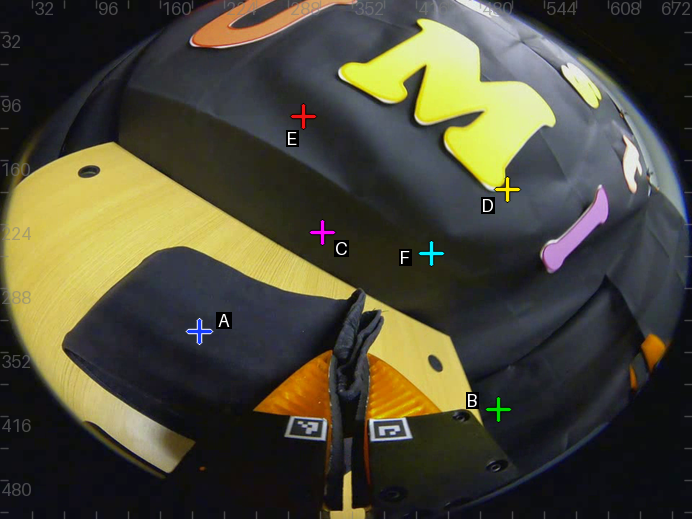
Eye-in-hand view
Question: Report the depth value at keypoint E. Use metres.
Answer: 0.257

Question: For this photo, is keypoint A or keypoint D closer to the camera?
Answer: keypoint A

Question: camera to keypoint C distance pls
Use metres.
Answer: 0.381

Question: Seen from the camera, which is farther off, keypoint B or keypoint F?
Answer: keypoint B

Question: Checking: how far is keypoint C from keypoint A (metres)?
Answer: 0.276

